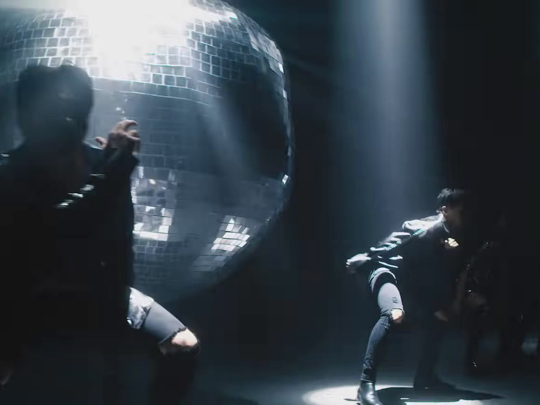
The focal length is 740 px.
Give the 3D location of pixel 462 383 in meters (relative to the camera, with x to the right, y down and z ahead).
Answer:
(1.21, 1.14, 4.57)

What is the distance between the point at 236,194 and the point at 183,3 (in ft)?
1.59

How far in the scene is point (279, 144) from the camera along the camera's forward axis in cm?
191

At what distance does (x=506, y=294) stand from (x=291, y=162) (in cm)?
108

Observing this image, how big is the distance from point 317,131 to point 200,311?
2255 millimetres

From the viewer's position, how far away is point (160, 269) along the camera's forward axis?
5.89 ft

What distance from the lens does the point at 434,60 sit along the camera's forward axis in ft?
26.2

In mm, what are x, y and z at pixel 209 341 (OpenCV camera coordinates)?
(-547, 1250, 6663)

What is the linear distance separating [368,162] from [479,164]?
4.89 ft

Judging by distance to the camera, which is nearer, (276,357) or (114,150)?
(114,150)

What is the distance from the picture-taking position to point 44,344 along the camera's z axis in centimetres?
183

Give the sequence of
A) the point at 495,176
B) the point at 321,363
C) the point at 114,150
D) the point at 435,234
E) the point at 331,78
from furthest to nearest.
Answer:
1. the point at 495,176
2. the point at 331,78
3. the point at 321,363
4. the point at 435,234
5. the point at 114,150

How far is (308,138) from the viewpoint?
705cm

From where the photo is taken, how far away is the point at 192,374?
6.27ft

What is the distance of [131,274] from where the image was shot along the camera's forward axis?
1.73 meters

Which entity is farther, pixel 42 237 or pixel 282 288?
pixel 282 288

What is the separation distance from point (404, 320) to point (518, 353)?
2.44 feet

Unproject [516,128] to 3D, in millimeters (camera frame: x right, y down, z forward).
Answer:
(3018, -904, 8906)

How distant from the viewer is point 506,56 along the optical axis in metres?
8.45

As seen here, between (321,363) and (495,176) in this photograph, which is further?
(495,176)

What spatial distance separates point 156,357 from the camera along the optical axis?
1.90 meters

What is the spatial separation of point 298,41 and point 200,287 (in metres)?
4.34

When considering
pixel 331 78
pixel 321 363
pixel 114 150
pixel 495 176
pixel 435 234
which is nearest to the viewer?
pixel 114 150
